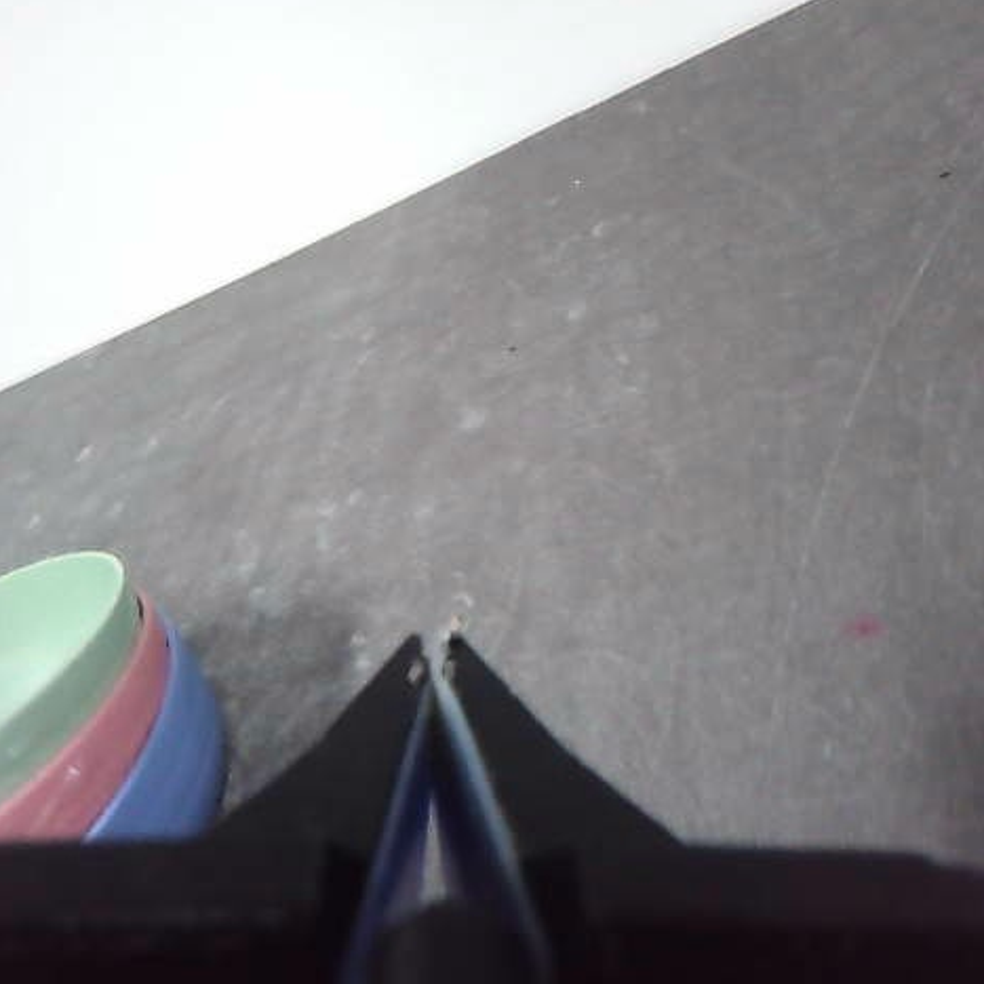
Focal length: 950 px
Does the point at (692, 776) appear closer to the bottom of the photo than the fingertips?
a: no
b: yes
b: yes
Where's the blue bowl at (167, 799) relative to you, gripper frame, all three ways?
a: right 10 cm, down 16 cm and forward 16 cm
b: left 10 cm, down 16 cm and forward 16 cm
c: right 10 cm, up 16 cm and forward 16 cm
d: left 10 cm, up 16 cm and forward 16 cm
b: left 10 cm, down 16 cm and forward 16 cm
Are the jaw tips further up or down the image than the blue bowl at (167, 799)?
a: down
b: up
b: up
